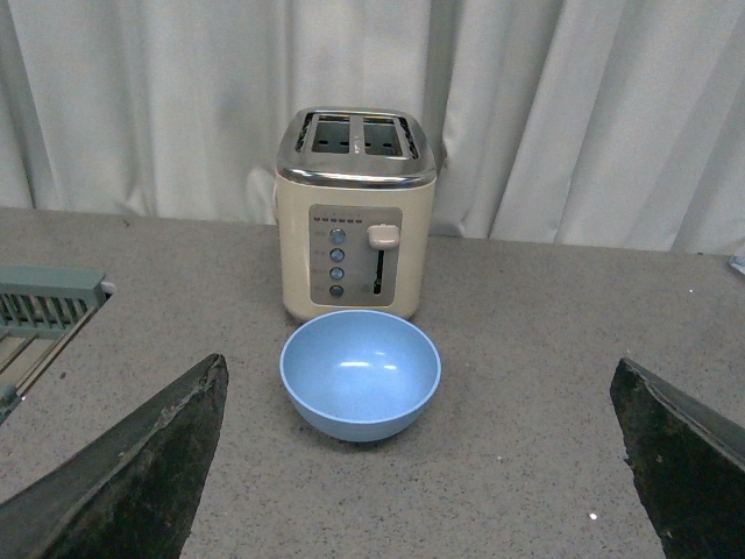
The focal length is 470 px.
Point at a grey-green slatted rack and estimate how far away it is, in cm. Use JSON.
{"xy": [48, 303], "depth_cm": 57.3}
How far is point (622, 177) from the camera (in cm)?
65.5
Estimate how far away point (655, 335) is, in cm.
54.0
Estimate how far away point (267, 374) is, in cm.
45.3
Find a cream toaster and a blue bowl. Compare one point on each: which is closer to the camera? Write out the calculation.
Cream toaster: pixel (378, 179), depth ≈ 40.8 cm
Blue bowl: pixel (361, 369), depth ≈ 45.3 cm
Depths: 40.8 < 45.3
Closer: cream toaster
